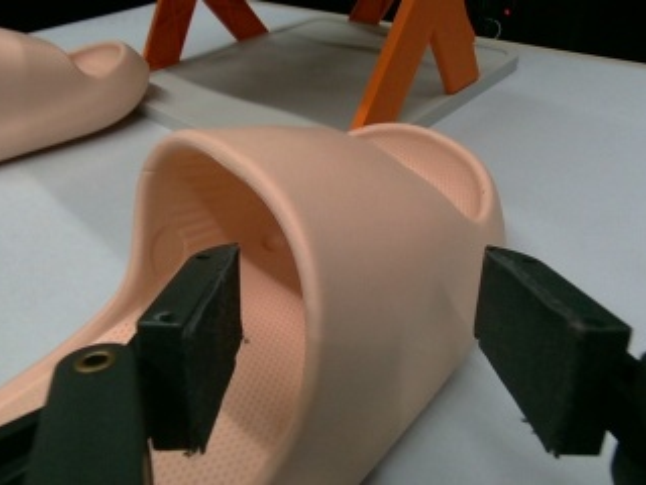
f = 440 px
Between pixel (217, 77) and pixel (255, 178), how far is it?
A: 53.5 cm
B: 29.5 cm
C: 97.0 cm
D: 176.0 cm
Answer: B
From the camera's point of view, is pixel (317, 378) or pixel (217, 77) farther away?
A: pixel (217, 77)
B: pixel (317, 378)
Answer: A
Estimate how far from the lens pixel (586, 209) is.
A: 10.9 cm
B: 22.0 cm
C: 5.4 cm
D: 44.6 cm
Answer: B
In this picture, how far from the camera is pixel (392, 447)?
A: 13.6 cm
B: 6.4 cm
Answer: A
